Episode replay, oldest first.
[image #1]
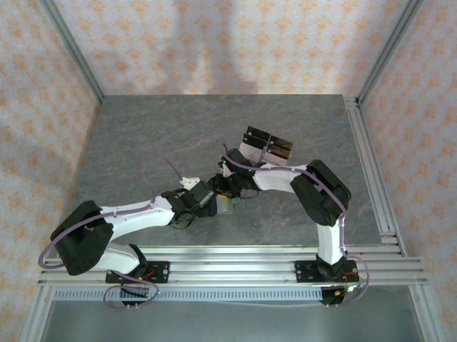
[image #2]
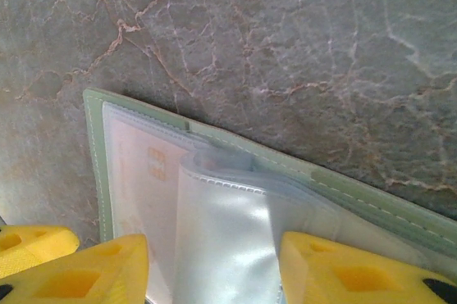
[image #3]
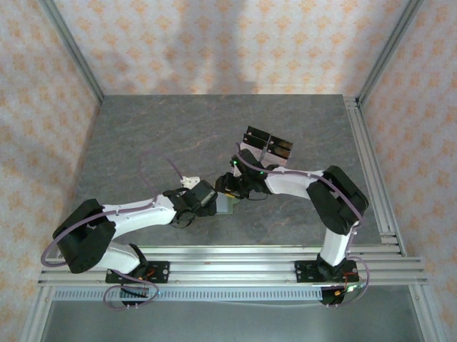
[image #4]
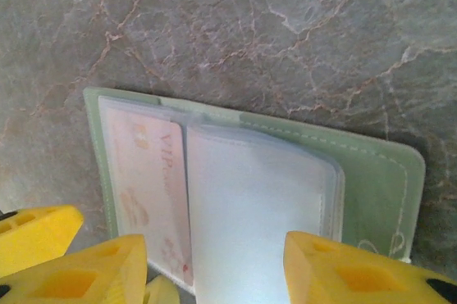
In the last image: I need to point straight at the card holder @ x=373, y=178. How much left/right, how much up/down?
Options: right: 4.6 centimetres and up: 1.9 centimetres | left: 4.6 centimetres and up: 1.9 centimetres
right: 4.6 centimetres and up: 1.9 centimetres
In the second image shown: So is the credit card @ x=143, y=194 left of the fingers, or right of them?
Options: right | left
left
